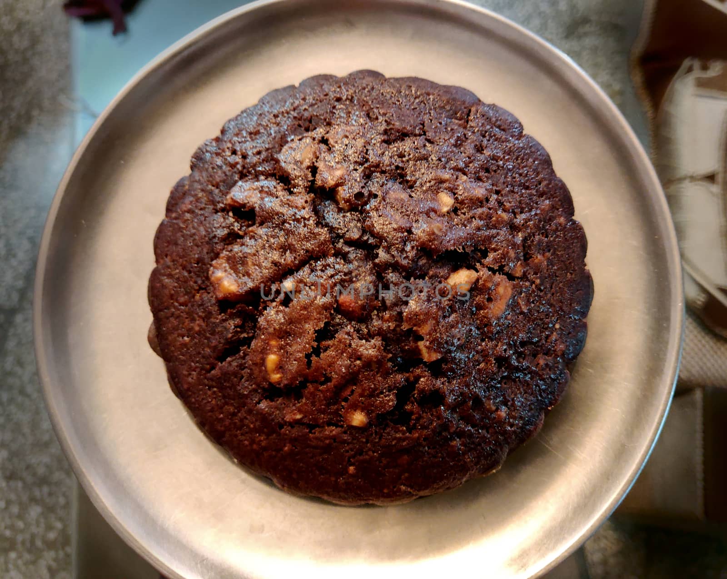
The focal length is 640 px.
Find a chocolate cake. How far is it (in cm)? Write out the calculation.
Location: (370, 289)
Opposite edges: (156, 314), (581, 259)
Size in the image = sqrt((581 - 156)^2 + (314 - 259)^2) = 429 px
True size ≈ 17.0 cm
Distance from the camera = focal length * true size / size in the image = 640 * 17.0 / 429 = 25.4 cm
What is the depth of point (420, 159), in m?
0.26
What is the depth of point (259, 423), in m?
0.25
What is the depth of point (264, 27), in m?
0.32
